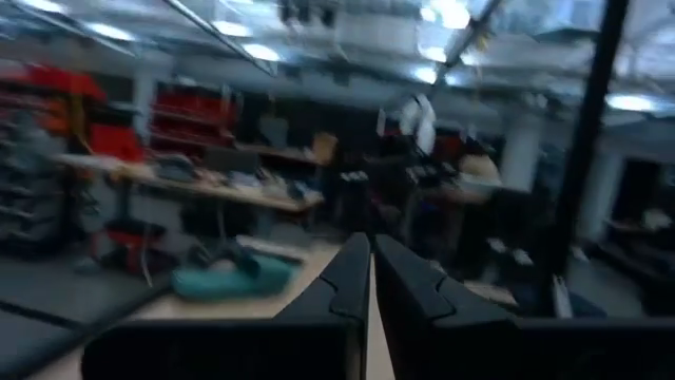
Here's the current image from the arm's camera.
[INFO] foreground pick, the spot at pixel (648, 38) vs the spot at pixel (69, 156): The spot at pixel (69, 156)
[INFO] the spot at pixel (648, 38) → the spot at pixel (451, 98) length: 2.18 metres
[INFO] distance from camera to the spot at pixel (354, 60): 4.91 metres
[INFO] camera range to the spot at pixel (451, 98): 4.79 metres
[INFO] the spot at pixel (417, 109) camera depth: 2.53 metres
